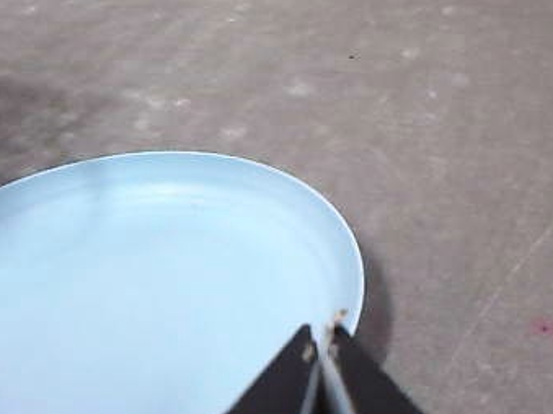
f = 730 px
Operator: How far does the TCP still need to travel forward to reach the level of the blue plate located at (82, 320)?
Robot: roughly 150 millimeters
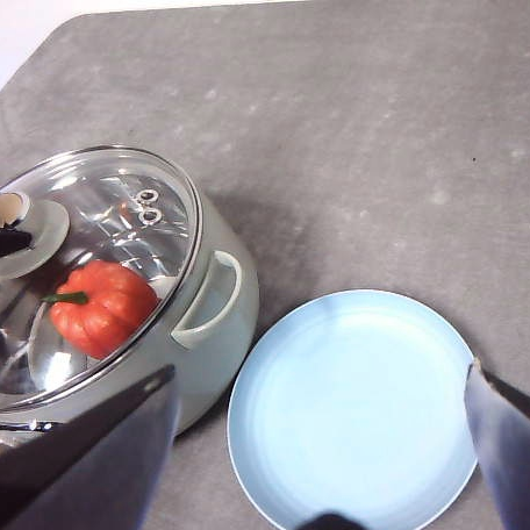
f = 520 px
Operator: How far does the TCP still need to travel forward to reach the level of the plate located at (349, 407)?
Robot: roughly 238 millimeters
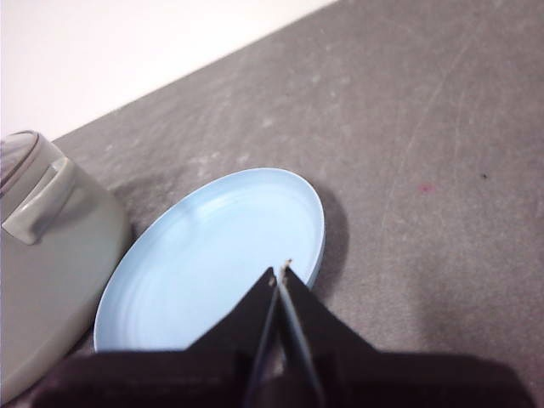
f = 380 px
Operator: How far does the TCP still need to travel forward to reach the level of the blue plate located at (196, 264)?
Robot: roughly 175 millimeters
